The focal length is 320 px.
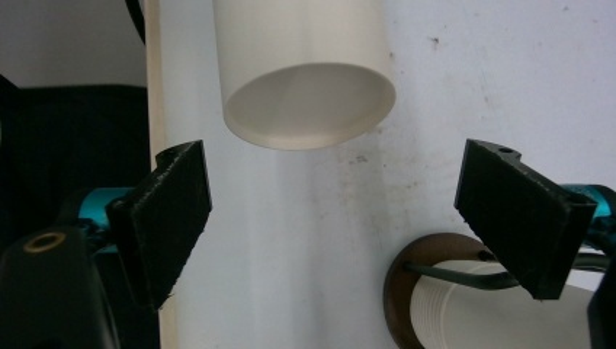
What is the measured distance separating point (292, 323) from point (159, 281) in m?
0.187

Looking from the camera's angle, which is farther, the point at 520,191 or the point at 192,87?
the point at 192,87

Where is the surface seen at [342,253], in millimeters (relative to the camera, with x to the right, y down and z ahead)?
(28, 64, 254)

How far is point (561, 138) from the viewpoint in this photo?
0.296 meters

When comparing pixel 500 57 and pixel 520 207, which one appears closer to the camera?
pixel 520 207

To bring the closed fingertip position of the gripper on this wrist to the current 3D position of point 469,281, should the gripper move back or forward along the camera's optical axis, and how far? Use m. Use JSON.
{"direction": "forward", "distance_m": 0.041}

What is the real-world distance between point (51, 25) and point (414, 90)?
1.204m

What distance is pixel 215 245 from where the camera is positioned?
0.247 metres

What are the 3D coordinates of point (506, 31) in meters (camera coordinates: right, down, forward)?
(0.202, -0.145, 0.319)

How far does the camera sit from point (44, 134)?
0.355 meters

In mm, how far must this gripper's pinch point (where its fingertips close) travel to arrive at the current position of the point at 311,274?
154

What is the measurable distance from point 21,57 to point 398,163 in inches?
48.06

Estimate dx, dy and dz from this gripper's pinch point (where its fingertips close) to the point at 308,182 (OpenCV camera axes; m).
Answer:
(-0.008, 0.001, 0.152)

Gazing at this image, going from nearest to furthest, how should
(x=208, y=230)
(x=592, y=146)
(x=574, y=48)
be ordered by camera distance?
(x=208, y=230) → (x=592, y=146) → (x=574, y=48)

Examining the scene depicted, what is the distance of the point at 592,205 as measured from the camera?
6.5cm

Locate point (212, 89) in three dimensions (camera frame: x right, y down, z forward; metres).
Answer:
(-0.083, -0.074, 0.276)

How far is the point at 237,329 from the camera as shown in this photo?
234mm

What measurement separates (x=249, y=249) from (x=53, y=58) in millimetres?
1109

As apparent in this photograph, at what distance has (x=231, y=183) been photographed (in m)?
0.259

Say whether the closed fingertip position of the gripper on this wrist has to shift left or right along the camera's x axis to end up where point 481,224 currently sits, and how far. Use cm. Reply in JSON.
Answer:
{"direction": "right", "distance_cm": 4.5}

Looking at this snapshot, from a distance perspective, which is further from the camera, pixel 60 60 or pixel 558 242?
pixel 60 60

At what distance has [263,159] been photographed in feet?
0.872

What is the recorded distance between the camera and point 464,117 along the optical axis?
0.957 feet

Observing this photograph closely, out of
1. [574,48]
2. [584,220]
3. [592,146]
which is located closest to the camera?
[584,220]

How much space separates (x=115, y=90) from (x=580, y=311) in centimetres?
46.5

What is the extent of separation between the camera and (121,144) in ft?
1.198

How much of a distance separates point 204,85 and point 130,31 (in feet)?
3.147
